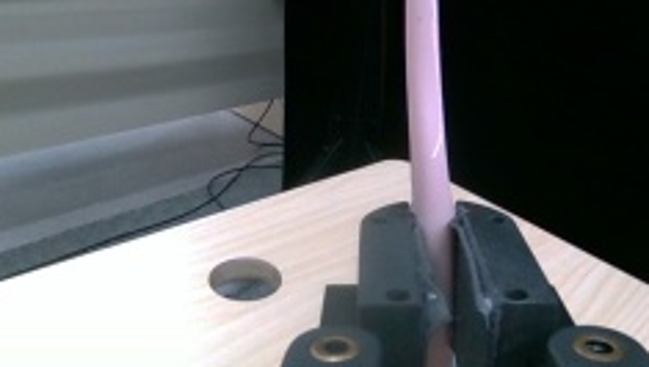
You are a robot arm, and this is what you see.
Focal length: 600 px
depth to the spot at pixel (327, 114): 136 cm
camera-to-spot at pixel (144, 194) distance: 181 cm
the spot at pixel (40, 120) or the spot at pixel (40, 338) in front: the spot at pixel (40, 338)
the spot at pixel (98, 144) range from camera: 204 cm
